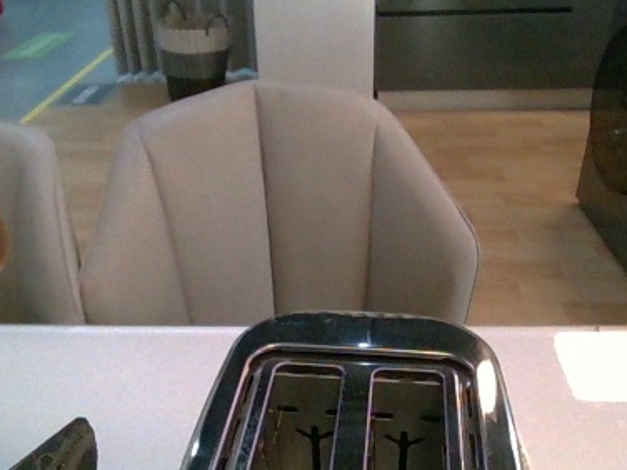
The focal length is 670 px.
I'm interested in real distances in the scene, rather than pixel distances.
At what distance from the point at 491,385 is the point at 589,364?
0.361 meters

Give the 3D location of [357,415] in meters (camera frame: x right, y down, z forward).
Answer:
(0.021, 0.086, 0.309)

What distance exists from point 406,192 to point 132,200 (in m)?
0.340

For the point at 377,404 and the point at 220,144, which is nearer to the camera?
the point at 377,404

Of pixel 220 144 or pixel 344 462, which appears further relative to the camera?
pixel 220 144

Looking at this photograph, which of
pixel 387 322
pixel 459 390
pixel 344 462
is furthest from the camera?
pixel 387 322

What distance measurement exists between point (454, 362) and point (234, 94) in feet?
2.006

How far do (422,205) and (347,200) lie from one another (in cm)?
9.9

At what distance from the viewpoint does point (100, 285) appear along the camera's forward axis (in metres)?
0.757

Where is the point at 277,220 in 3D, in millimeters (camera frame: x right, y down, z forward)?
(-47, -18, 886)

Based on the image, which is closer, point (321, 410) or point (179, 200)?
point (321, 410)

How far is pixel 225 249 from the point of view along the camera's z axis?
0.870 metres

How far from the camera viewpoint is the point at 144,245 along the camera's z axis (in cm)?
80.6

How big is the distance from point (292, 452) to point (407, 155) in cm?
56.3

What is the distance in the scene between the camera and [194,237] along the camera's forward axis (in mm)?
853

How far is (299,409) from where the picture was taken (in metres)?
0.357

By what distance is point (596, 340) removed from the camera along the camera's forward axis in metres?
0.669

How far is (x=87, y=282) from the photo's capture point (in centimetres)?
75.5

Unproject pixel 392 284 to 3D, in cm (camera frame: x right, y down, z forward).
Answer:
(10.6, 6.7, 88.8)

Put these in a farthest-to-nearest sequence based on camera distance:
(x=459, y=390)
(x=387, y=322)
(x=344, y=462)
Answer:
(x=387, y=322) > (x=459, y=390) > (x=344, y=462)

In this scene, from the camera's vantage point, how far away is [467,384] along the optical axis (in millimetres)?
332

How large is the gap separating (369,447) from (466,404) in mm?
59

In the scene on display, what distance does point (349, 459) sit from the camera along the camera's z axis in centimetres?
28.4
